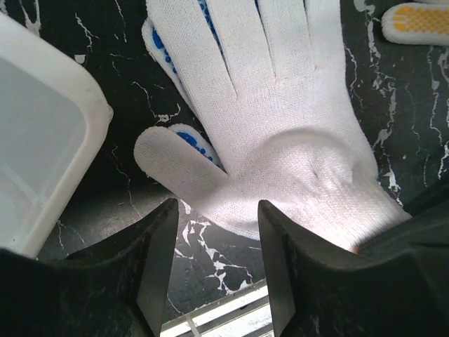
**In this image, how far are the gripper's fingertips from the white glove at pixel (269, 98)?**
Approx. 3.0 inches

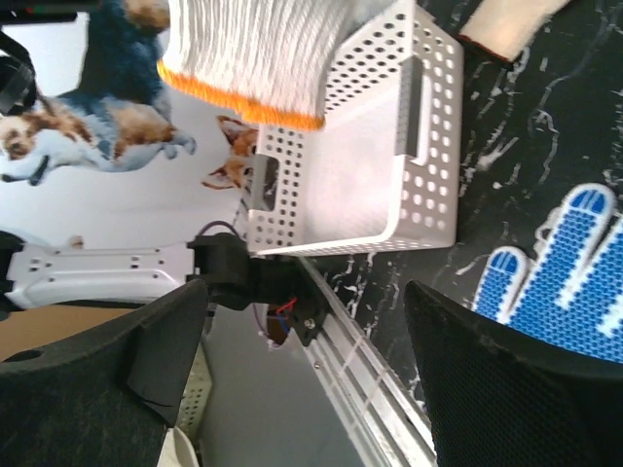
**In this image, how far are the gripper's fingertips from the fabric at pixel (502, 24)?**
Approx. 11.8 inches

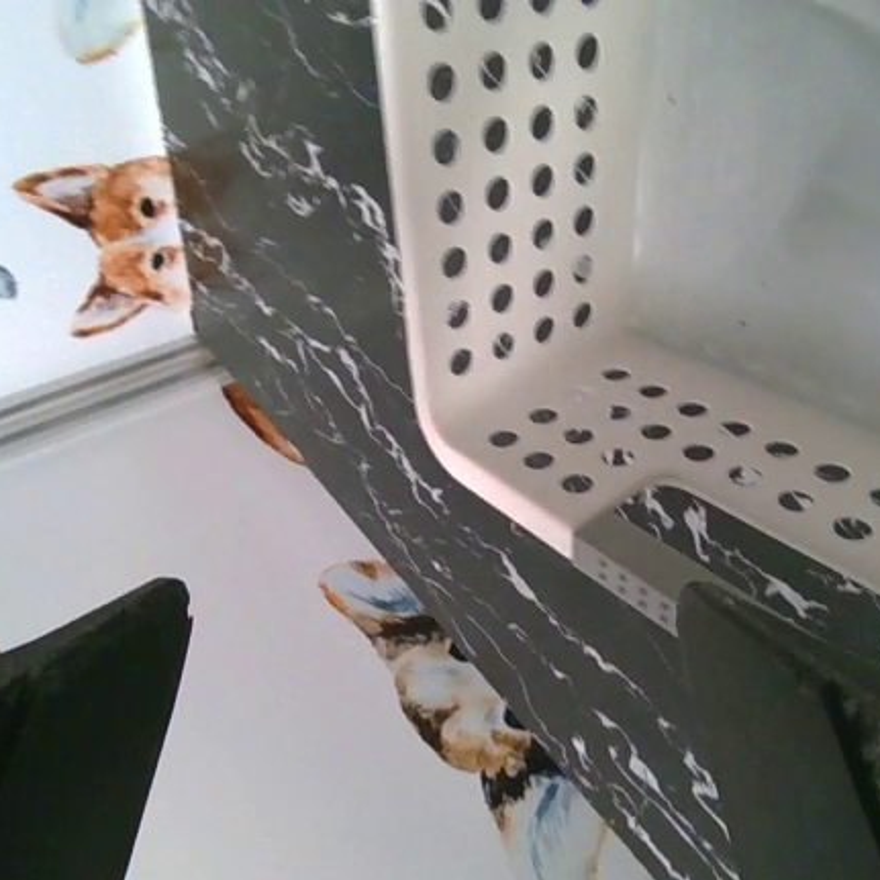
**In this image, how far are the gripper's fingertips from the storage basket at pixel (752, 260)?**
Approx. 5.5 inches

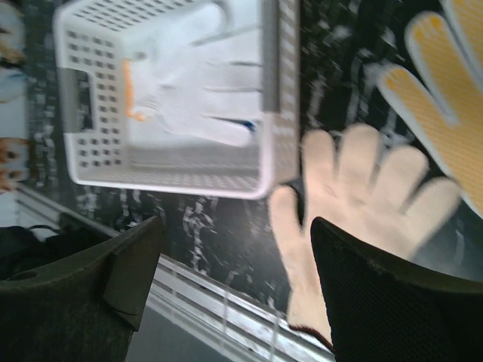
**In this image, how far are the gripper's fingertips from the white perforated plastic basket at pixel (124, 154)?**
Approx. 13.1 inches

